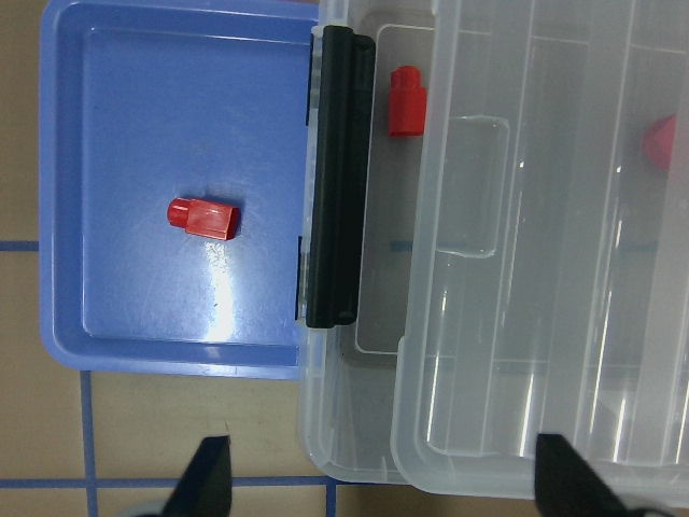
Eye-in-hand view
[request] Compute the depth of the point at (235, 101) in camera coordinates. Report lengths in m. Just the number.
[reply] 0.455
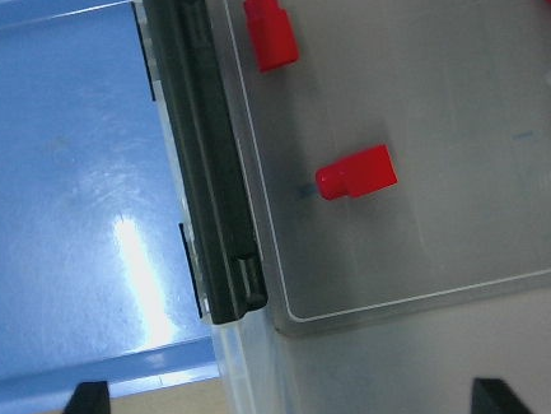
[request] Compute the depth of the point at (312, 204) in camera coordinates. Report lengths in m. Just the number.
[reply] 0.479
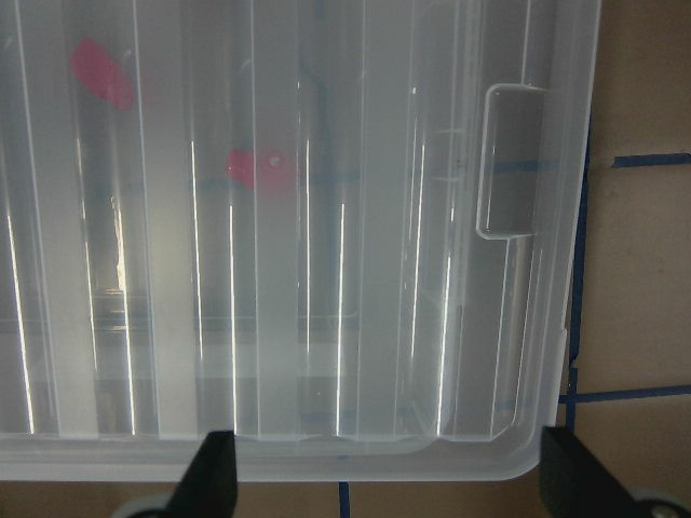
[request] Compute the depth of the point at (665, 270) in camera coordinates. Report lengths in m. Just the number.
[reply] 0.492
